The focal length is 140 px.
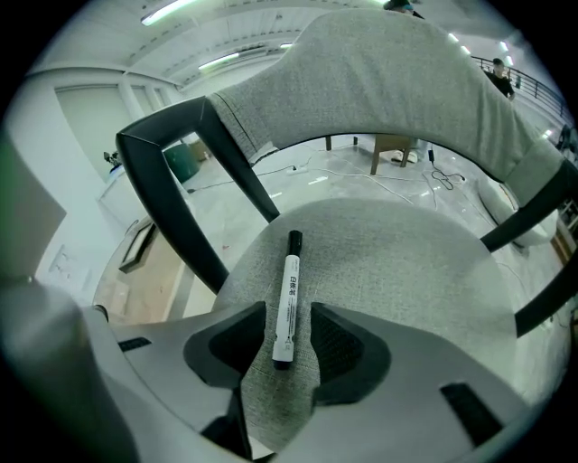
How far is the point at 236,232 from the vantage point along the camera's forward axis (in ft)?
2.948

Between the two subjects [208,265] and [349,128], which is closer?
[208,265]

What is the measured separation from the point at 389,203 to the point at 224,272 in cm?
29.0

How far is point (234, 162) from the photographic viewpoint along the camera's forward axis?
0.545 ft

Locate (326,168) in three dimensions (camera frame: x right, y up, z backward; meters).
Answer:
(0.354, 0.643, -1.186)

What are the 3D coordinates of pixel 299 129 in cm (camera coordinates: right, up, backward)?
(1.8, 17.8, -19.3)

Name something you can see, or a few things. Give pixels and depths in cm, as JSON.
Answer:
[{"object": "grey chair seat", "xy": [397, 263], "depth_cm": 13.3}, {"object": "marker", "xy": [290, 270], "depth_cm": 13.6}]

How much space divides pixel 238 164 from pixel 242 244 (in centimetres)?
69.5

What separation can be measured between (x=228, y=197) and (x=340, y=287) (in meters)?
1.366

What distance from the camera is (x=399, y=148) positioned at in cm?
86.4

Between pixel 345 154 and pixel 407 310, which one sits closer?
pixel 407 310

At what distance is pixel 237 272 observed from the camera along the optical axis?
0.178 meters

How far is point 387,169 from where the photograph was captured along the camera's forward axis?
1.015 meters

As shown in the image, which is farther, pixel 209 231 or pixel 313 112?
pixel 209 231

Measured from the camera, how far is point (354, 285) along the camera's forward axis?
13.0 cm

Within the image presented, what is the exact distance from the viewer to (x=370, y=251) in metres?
0.151

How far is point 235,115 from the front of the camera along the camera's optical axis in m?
0.133

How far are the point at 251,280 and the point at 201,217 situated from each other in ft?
4.181
